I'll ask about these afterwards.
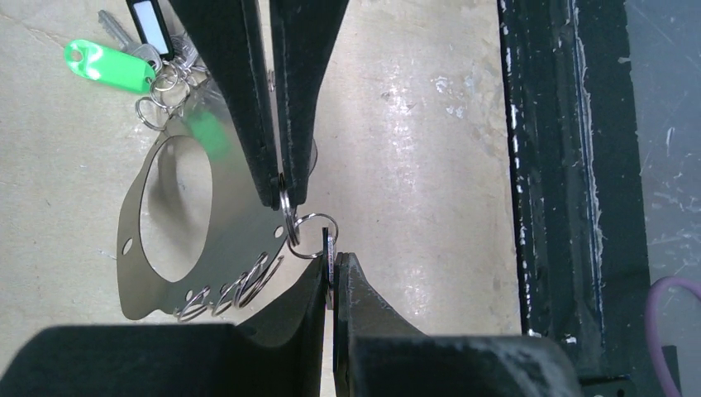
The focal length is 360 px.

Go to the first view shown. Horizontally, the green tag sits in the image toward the left.
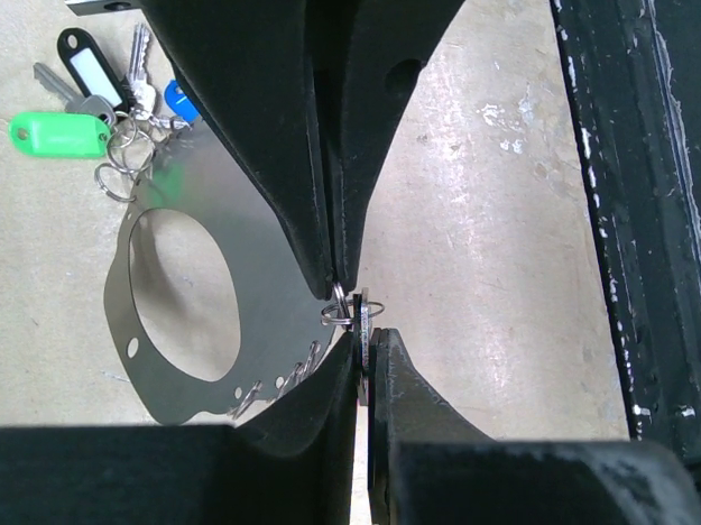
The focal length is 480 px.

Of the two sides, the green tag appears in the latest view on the left.
